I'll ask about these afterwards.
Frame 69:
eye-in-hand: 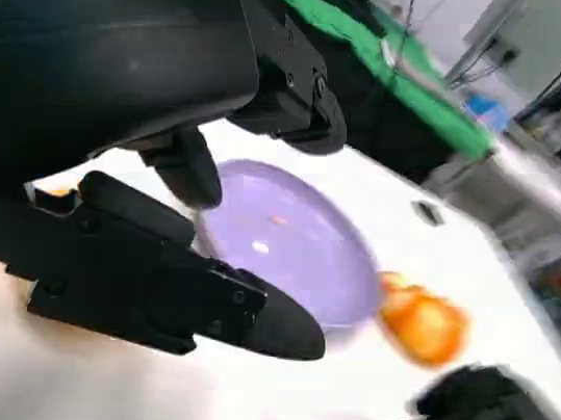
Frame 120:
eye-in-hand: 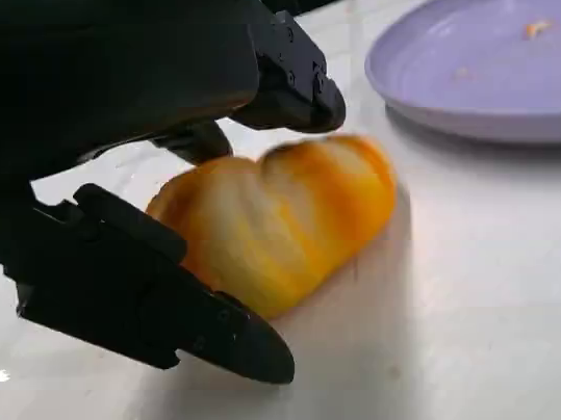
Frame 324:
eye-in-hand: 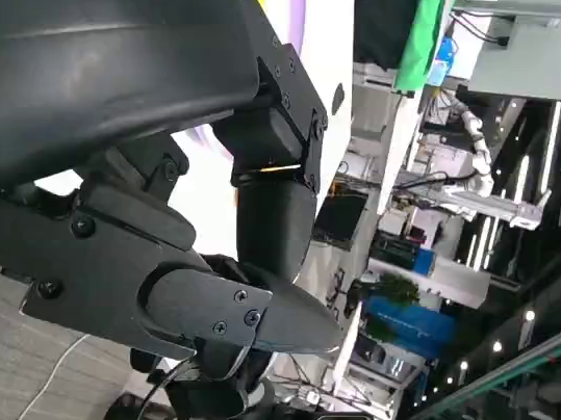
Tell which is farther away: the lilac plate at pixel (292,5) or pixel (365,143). pixel (365,143)
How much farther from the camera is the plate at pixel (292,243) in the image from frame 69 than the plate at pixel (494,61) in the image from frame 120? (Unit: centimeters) 19
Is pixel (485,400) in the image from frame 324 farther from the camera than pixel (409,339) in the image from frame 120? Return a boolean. true
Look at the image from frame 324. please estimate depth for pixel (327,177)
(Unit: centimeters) 81
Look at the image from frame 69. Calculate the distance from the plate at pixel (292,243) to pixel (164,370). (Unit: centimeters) 20
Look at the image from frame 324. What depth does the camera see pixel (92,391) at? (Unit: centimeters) 152
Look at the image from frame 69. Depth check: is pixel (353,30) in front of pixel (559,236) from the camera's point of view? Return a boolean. true
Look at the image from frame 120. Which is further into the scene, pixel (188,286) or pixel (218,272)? pixel (218,272)
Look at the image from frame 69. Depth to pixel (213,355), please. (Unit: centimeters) 28
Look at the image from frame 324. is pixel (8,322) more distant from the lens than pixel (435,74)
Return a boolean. false
